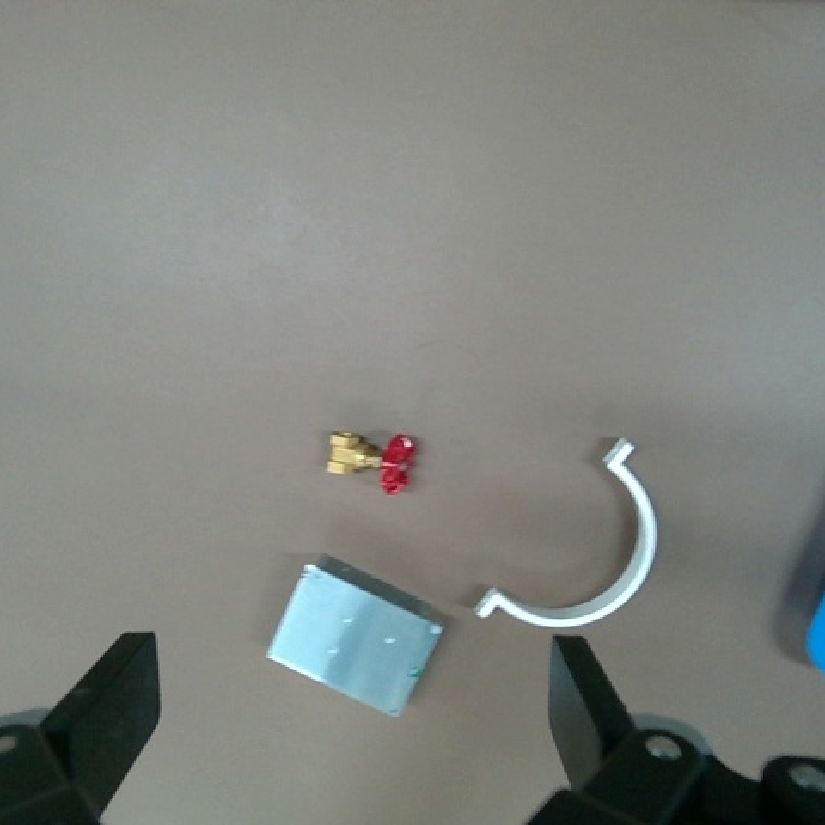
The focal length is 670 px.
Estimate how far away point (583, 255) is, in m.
0.558
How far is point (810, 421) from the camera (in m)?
0.557
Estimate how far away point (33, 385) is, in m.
0.626
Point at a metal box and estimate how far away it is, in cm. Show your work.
Position in the image: (354, 638)
Endpoints: (287, 602), (424, 666)
Span in the image = √((424 − 287)² + (666 − 602)²) = 151 px
True span ≈ 13.3 cm
Distance from the camera = focal length × true span ÷ span in the image = 670 × 13.3 ÷ 151 = 59.0 cm
